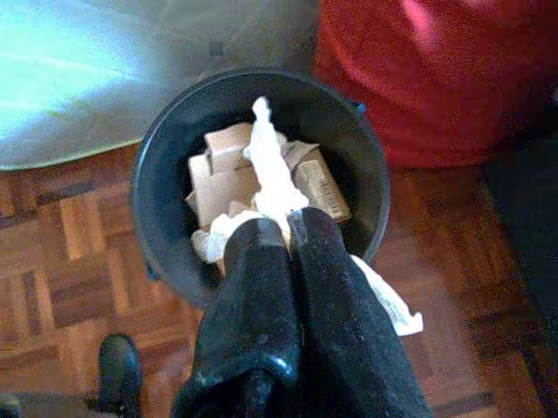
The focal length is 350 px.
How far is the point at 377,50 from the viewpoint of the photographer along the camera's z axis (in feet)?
1.296

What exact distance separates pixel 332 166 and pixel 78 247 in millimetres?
525

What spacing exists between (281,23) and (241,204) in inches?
10.75

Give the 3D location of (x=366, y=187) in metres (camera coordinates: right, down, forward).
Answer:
(0.116, -0.023, 0.458)

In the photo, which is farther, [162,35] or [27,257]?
[27,257]

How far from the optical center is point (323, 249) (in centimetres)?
7.3

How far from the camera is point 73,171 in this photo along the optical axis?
73.5 centimetres

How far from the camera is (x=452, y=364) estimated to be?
64.6 centimetres

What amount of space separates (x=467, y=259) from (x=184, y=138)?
0.577 m

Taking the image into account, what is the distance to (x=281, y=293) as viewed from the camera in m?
0.063

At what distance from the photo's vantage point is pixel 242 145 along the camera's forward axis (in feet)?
1.710

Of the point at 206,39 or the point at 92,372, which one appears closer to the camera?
the point at 206,39

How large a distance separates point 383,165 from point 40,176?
2.287ft

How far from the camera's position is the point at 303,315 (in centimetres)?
6.2

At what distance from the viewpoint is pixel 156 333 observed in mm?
656

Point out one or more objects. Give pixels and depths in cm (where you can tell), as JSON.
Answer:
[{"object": "black bin", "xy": [166, 157], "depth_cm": 46.9}, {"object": "crumpled white paper", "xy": [270, 169]}]

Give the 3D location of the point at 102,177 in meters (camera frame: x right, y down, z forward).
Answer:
(-0.364, -0.059, 0.731)

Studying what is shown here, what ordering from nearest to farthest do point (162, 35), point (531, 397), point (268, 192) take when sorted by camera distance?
point (268, 192), point (162, 35), point (531, 397)
